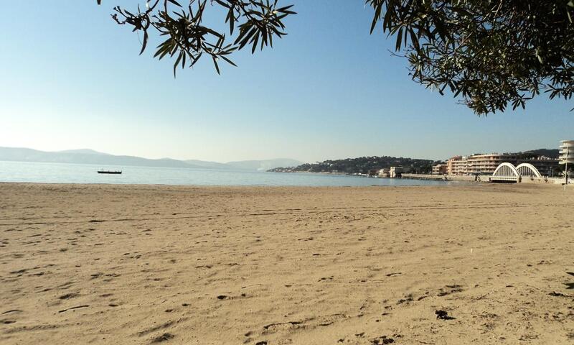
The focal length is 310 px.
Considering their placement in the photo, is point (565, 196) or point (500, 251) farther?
point (565, 196)

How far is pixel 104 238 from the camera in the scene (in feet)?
22.3

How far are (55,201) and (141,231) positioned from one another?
368 inches

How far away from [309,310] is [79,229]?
7049 mm

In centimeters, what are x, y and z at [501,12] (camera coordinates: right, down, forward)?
(234, -174, 333)

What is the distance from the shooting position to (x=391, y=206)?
14.1 meters

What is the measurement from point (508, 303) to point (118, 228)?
27.3ft

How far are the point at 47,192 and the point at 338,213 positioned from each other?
1757 centimetres

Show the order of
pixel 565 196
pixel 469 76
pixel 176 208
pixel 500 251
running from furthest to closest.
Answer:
pixel 565 196
pixel 176 208
pixel 500 251
pixel 469 76

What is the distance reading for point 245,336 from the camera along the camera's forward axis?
2.72m

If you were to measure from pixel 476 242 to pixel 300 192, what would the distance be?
19.1m

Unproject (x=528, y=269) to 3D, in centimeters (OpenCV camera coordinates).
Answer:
(361, 144, 458)

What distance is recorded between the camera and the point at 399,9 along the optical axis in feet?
6.42

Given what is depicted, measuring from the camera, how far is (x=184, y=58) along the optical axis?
2.52 meters

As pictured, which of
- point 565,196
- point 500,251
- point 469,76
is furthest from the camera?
point 565,196

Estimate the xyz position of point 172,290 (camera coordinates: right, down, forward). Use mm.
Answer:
(-1418, 1454, 3795)

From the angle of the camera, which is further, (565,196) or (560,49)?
(565,196)

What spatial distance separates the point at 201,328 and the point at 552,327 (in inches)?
125

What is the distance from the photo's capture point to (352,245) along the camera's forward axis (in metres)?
6.21

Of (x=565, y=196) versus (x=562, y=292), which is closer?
(x=562, y=292)

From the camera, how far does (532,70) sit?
4.14m

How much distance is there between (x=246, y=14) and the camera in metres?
2.22

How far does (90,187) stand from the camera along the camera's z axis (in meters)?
23.7
